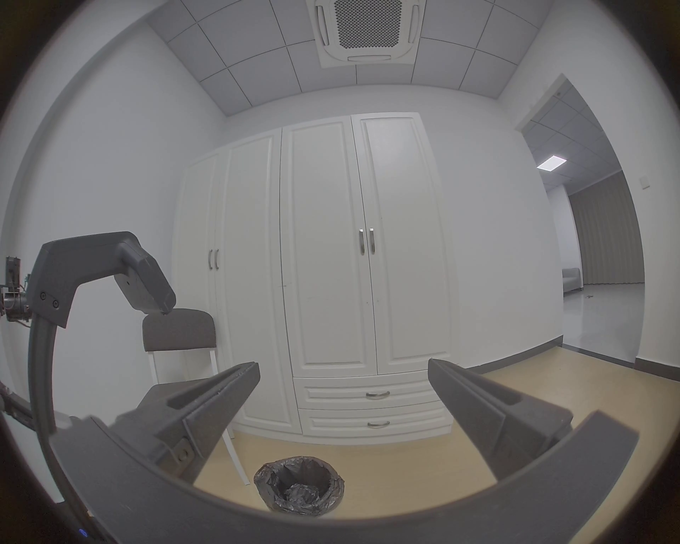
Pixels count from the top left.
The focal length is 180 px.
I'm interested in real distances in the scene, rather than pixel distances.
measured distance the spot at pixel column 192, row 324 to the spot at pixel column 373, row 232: 39 in
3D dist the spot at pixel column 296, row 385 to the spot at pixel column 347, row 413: 11 in
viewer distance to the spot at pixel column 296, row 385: 31 in
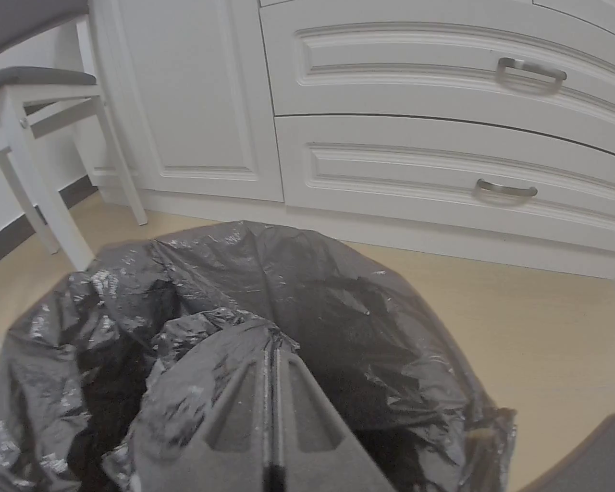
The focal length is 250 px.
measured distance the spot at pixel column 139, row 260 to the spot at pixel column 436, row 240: 19 in
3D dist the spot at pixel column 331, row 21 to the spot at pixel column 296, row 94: 5 in
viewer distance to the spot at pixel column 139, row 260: 6 in
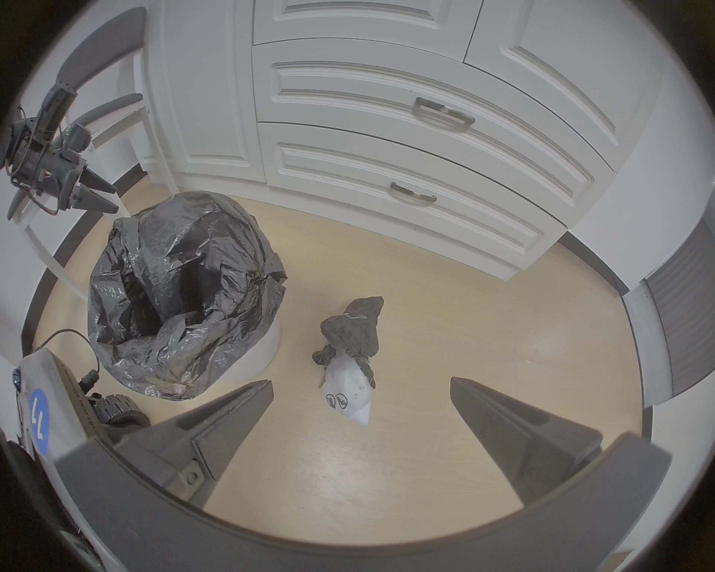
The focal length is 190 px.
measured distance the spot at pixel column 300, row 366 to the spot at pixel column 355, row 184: 17 in
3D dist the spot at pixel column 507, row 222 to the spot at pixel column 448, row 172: 8 in
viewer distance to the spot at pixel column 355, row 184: 17 in
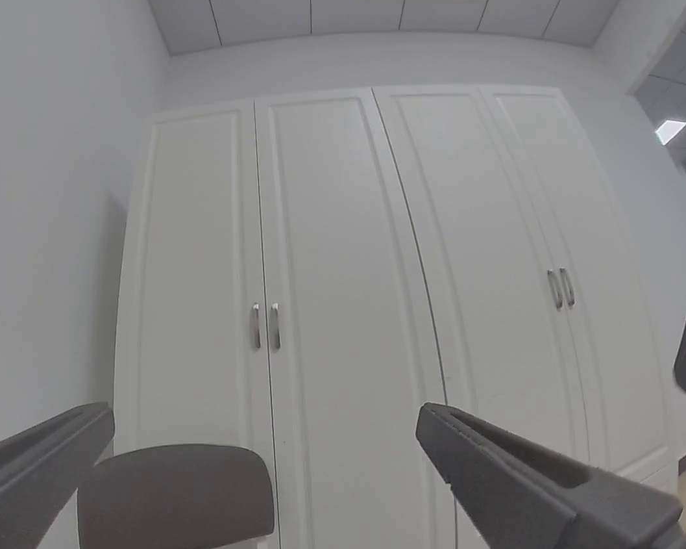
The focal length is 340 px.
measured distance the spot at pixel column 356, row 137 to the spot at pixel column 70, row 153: 36 in
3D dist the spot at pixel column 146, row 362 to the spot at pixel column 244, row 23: 80 in
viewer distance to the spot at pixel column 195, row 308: 30 in
